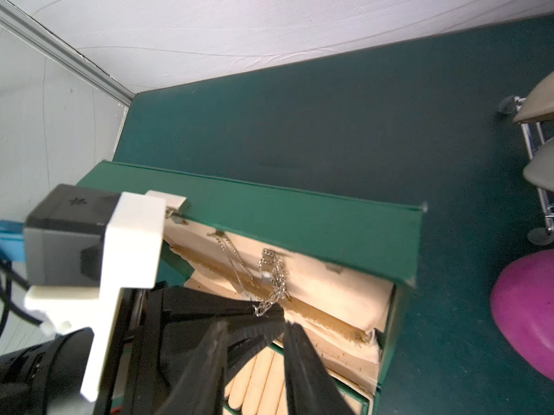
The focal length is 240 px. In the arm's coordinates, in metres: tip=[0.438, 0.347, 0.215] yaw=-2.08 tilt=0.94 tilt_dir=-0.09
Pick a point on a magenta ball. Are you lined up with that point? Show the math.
Magenta ball: pixel (520, 301)
Where the gripper would land if it went straight down: (249, 338)
Error right in the picture ≈ 0.129 m
Error up in the picture ≈ 0.015 m
Picture right, in the arm's axes = (cos(yaw), sin(yaw)) = (cos(-2.08), sin(-2.08)) = (-0.487, -0.873)
Picture up, in the arm's axes = (-sin(yaw), cos(yaw)) = (0.873, -0.487)
Move = error right * picture right + error up * picture up = 0.129 * (-0.487, -0.873) + 0.015 * (0.873, -0.487) = (-0.050, -0.120) m
Target = tip + move = (0.438, 0.347) + (-0.050, -0.120) = (0.388, 0.227) m
Length of the move = sqrt((-0.050)^2 + (-0.120)^2) = 0.130 m
Lined up (within 0.02 m)? 0.130 >= 0.02, so no
